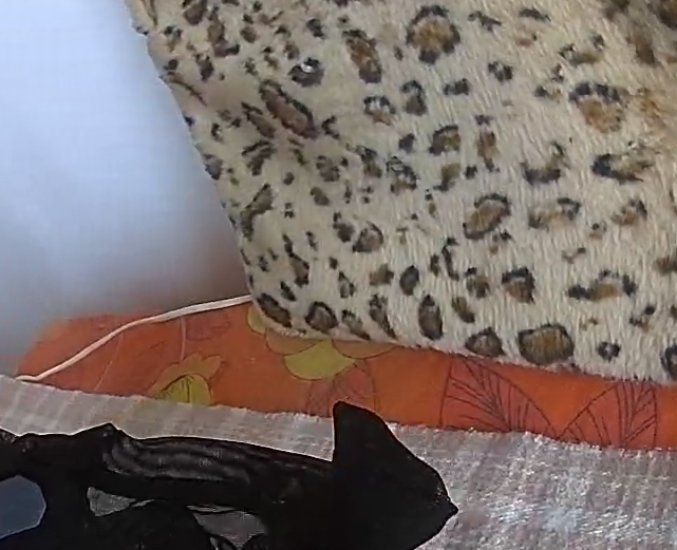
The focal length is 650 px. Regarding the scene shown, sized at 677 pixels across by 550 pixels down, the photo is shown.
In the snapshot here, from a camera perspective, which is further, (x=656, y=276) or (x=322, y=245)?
(x=322, y=245)

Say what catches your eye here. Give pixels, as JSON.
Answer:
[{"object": "black garment", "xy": [189, 518]}]

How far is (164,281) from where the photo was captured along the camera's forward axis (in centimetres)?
61.0

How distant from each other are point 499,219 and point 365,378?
0.371 feet

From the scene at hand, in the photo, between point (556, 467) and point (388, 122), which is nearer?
point (556, 467)

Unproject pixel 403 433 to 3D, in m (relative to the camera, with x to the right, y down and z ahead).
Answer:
(0.029, 0.070, 0.280)

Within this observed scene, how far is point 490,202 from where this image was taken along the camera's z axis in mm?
256

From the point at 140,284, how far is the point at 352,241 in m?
0.382

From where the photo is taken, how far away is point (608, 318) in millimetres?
237

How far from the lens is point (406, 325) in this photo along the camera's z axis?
30.0 cm

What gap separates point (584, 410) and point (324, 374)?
0.469ft

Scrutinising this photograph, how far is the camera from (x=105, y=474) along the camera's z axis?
0.184 m

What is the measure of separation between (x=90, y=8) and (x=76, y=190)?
8.36 inches

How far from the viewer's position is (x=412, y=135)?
26.5 centimetres

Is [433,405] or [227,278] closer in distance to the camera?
[433,405]

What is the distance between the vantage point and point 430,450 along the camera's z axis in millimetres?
265

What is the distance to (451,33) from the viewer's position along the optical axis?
0.764 ft

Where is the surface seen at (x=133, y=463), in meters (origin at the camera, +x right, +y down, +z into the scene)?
(-0.062, 0.056, 0.184)
